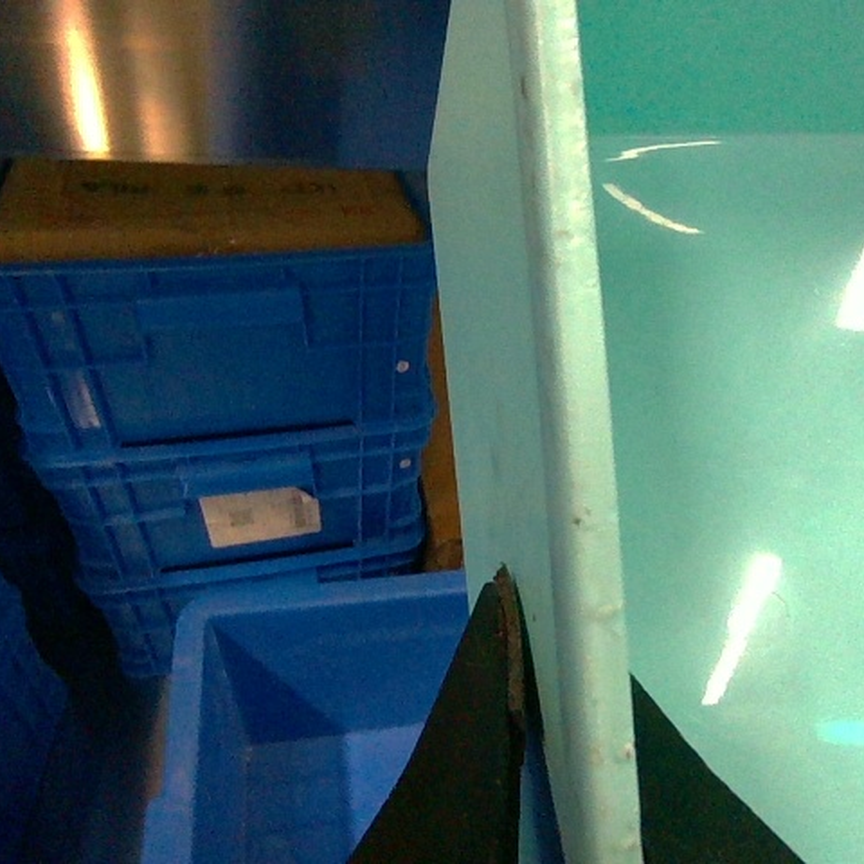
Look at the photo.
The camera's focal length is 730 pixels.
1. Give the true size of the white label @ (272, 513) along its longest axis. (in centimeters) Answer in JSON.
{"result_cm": 9.4}
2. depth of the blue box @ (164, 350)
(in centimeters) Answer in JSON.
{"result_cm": 50.0}
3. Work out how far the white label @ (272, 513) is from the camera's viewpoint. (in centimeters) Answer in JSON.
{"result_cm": 62.6}
